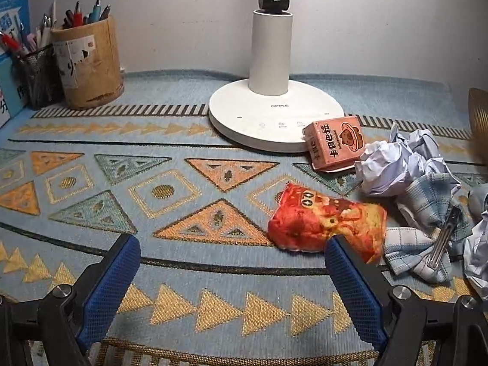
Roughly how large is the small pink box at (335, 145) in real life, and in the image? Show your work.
Physical size ~ 4.7 cm
Edges: (330, 119), (341, 170)
Size in pixels = sqrt((341 - 330)**2 + (170 - 119)**2) = 52 px
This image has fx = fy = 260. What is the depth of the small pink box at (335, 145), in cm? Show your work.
Distance from the camera = focal length * physical size / size in pixels = 260 * 4.7 / 52 = 23.5 cm
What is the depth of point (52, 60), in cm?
33.1
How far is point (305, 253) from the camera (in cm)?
16.7
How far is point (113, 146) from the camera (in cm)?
26.3
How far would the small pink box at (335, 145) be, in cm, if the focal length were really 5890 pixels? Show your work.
Distance from the camera = focal length * physical size / size in pixels = 5890 * 4.7 / 52 = 532.4 cm
